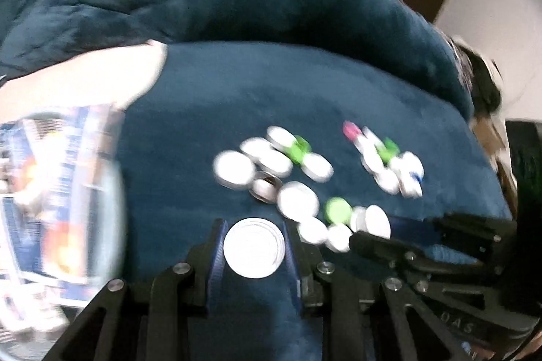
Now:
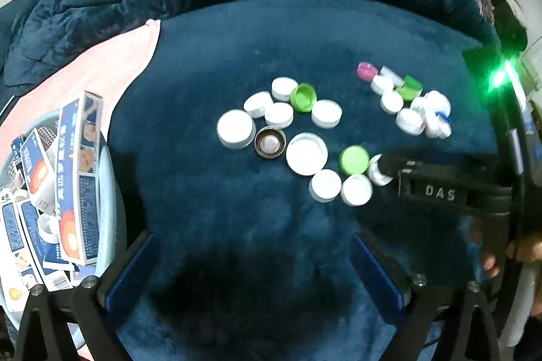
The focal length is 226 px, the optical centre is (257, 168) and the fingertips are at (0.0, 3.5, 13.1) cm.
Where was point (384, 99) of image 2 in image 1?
[366, 158]
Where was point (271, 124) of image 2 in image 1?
[268, 170]
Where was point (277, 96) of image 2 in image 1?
[272, 144]
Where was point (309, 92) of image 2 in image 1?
[303, 145]
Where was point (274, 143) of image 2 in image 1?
[269, 188]
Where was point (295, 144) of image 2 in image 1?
[287, 191]
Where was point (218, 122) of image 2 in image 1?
[216, 160]
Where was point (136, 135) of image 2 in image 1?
[133, 156]
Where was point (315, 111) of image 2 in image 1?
[306, 162]
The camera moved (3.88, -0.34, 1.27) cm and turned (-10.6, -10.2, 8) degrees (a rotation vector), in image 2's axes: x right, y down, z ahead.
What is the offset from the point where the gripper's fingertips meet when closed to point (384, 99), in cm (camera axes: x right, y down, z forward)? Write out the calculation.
Match in image 1: (366, 158)
Lens distortion: too large to triangulate
Depth ≈ 25.0 cm
Right of the camera ≈ 16.5 cm
Down from the camera ≈ -8.9 cm
From the fingertips = (right, down, depth) - fingertips = (16.5, -8.9, 25.0) - (0.0, 3.5, 13.1) = (16.5, -12.4, 11.9) cm
If I closed now, would that point be between the fingertips? no
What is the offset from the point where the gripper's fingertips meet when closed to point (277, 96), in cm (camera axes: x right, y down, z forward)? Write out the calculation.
Match in image 1: (272, 144)
Lens distortion: small
Without the rotation = (272, 144) rotated by (10.6, 10.2, -8) degrees = (308, 94)
Disparity in x = 308 - 277 = 31 px
Pixels from centre = 308 - 257 = 51 px
Depth = (focal length × move right - pixels from centre × move ahead) / disparity = (226 × 3.88 - 51 × 1.27) / 31 = (876.88 - 64.77) / 31 = 812.11 / 31 = 26.2 cm
Right of the camera ≈ 2.4 cm
Down from the camera ≈ -8.6 cm
From the fingertips = (right, down, depth) - fingertips = (2.4, -8.6, 26.2) - (0.0, 3.5, 13.1) = (2.4, -12.1, 13.1) cm
If I closed now, would that point be between the fingertips? no
